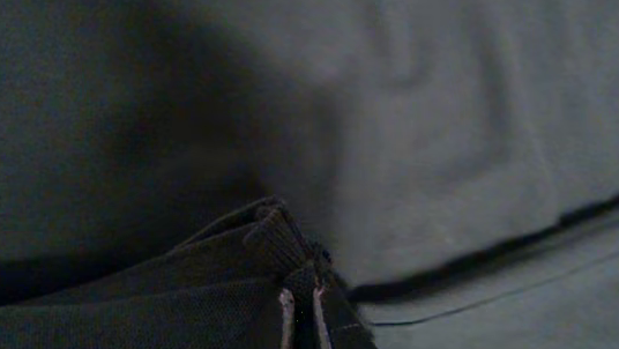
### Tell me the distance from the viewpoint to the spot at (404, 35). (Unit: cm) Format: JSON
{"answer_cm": 17.9}

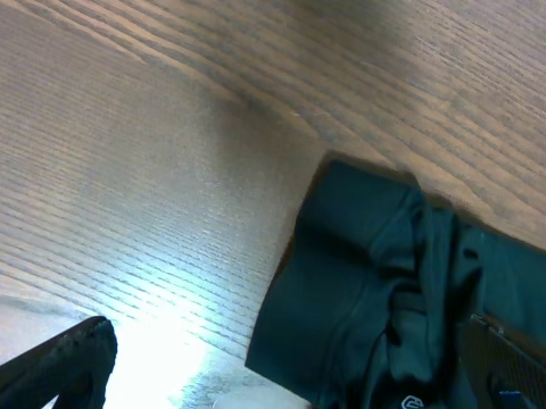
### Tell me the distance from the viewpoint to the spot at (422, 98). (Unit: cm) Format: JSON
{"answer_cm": 29.0}

